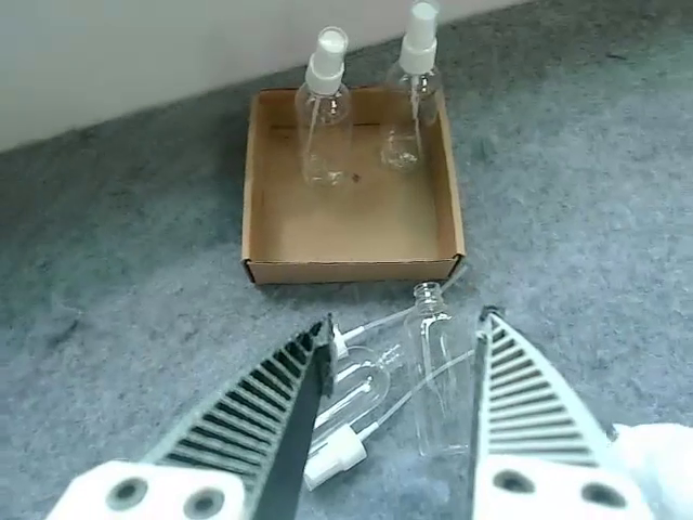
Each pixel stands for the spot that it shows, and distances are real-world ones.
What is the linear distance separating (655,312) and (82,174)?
46.7 centimetres

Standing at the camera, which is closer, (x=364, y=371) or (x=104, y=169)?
(x=364, y=371)

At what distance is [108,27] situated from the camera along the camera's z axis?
0.368 meters

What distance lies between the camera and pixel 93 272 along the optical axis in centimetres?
37.7

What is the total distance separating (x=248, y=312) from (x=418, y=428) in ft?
0.480

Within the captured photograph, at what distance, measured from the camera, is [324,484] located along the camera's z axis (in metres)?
0.315

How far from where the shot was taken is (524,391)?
98 mm

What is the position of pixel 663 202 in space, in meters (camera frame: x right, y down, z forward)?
(0.261, -0.049, 0.403)

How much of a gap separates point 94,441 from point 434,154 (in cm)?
32.4

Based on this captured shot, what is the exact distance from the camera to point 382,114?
1.367 feet

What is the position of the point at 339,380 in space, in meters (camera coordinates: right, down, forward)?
(-0.004, 0.084, 0.343)

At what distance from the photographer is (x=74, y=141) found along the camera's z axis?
42.8 cm

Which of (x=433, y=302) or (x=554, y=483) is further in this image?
(x=433, y=302)

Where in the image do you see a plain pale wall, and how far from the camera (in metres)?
(109, 55), 0.387 metres

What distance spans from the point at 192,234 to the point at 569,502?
0.359m

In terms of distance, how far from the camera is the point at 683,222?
0.395 m

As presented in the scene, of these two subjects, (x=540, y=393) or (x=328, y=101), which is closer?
(x=540, y=393)

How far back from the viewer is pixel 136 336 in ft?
1.167
